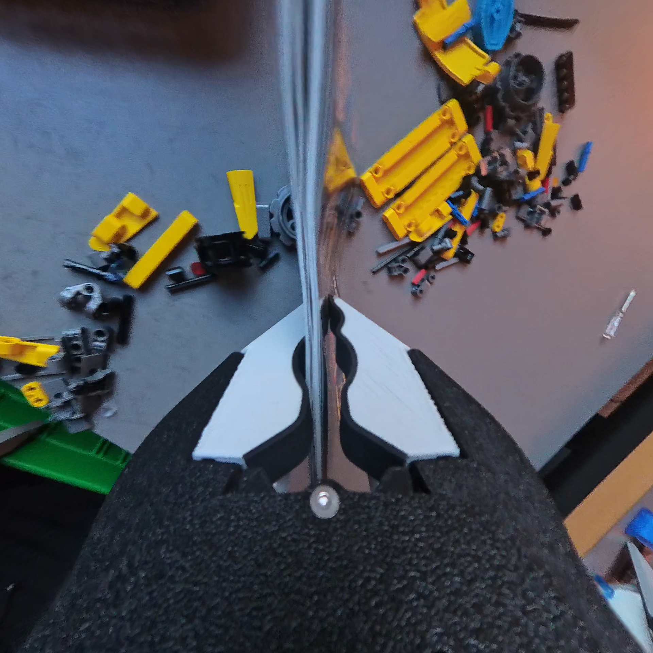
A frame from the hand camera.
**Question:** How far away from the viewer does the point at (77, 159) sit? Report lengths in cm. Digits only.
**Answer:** 14.3

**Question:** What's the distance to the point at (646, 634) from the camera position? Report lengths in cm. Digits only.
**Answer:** 28.0

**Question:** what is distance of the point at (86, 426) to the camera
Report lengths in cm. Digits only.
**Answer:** 17.8

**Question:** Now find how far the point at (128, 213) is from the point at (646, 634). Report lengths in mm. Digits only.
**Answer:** 593

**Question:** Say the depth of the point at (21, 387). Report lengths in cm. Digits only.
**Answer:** 16.1

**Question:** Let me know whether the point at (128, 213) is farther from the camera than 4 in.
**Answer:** yes

